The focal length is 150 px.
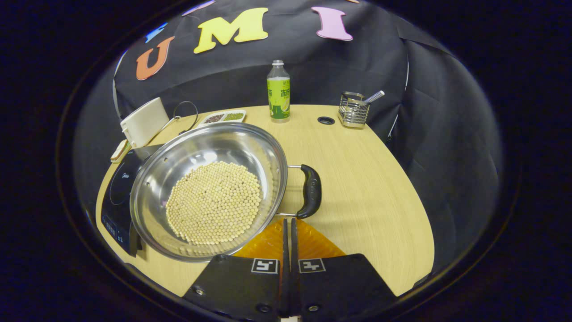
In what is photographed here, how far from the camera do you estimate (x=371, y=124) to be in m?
0.686

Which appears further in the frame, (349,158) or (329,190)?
(349,158)

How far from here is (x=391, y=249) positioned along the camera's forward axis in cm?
13.5

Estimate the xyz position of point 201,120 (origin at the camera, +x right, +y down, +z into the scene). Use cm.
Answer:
(-33.9, -20.3, 48.0)

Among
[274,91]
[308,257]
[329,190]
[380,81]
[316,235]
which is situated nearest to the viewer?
[308,257]

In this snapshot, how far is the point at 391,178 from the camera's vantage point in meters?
0.241

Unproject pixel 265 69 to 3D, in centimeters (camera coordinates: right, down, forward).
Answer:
(-9.3, -47.8, 50.7)

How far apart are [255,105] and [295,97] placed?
0.654ft

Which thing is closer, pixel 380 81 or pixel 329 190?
pixel 329 190

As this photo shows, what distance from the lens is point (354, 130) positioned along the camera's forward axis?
38.1cm

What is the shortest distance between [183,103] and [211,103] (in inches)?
6.78

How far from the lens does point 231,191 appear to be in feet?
0.738

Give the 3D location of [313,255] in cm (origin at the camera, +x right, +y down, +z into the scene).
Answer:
(1.9, 7.0, 7.9)

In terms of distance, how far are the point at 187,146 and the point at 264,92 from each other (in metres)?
0.487

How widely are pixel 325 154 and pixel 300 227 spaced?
215 mm

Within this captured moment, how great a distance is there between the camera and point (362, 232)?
0.168m

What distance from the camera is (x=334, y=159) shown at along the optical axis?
291mm

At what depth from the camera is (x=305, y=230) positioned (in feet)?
0.381

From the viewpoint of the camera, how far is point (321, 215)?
0.649 ft

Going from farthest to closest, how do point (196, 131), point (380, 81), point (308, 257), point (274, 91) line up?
point (380, 81) > point (274, 91) > point (196, 131) > point (308, 257)

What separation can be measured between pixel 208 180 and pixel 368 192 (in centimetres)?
29.0

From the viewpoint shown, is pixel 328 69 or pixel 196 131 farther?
pixel 328 69

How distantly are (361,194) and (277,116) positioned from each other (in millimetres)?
328
